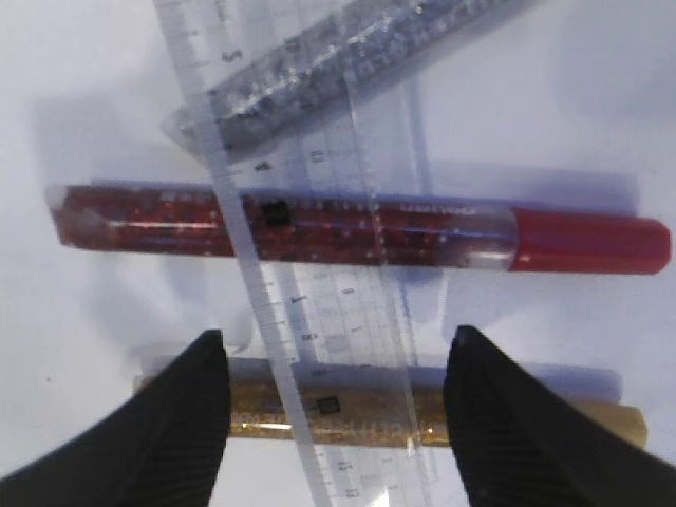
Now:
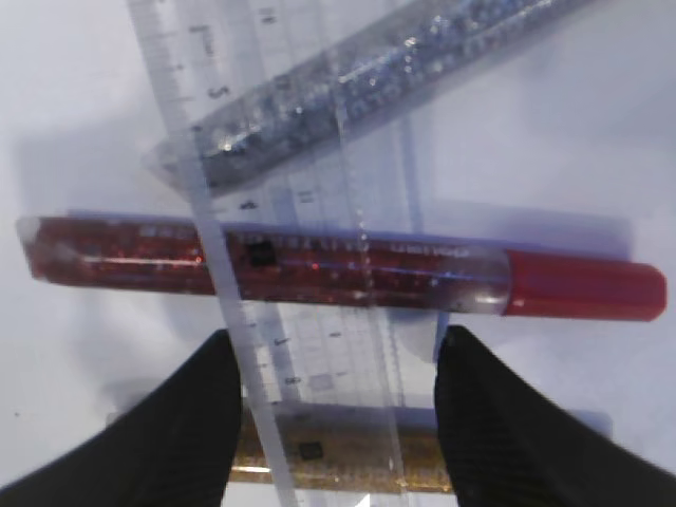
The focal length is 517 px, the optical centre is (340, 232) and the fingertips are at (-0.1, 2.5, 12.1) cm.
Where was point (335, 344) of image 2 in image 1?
[349, 301]
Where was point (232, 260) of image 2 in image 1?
[249, 221]
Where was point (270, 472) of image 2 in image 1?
[291, 428]
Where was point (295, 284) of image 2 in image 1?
[309, 244]
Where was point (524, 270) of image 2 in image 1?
[531, 228]
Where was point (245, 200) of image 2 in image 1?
[260, 161]
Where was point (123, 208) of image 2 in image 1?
[143, 174]
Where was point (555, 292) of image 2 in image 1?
[560, 247]
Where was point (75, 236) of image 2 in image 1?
[100, 202]
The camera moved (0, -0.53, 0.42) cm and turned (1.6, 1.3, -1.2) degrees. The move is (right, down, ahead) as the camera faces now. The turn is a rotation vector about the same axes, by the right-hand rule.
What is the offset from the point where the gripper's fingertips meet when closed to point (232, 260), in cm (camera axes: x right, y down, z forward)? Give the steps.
Same point in image 1: (249, 221)
Lens distortion: small
Without the rotation = (249, 221) rotated by (-1.6, -1.3, 1.2) degrees = (237, 233)
Disparity in y = 233 − 260 = -27 px
Pixels from centre = 233 − 232 = 1 px
Depth = (focal length × move down − pixels from centre × move ahead) / disparity = (517 × (-0.53) − 1 × 0.42) / (-27) = (-274.01 − 0.42) / (-27) = -274.43 / (-27) = 10.2 cm
Right of the camera = (x − centre x) × depth / focal length = (232 − 340) × 10.2 / 517 = -2.1 cm
Down from the camera = (y − centre y) × depth / focal length = (260 − 232) × 10.2 / 517 = 0.6 cm
From the fingertips = (right, down, depth) − fingertips = (-2.1, 0.6, 10.2) − (-0.1, 2.5, 12.1) = (-2.0, -1.9, -1.9) cm
Between the fingers? no
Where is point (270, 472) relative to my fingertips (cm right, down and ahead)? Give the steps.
Same point in image 1: (291, 428)
Lens distortion: small
Without the rotation = (291, 428) rotated by (-1.6, -1.3, 1.2) degrees = (274, 444)
Disparity in y = 444 − 472 = -28 px
Pixels from centre = 444 − 232 = 212 px
Depth = (focal length × move down − pixels from centre × move ahead) / disparity = (517 × (-0.53) − 212 × 0.42) / (-28) = (-274.01 − 89.04) / (-28) = -363.05 / (-28) = 13.0 cm
Right of the camera = (x − centre x) × depth / focal length = (270 − 340) × 13.0 / 517 = -1.8 cm
Down from the camera = (y − centre y) × depth / focal length = (472 − 232) × 13.0 / 517 = 6.0 cm
From the fingertips = (right, down, depth) − fingertips = (-1.8, 6.0, 13.0) − (-0.1, 2.5, 12.1) = (-1.7, 3.5, 0.9) cm
Between the fingers? no
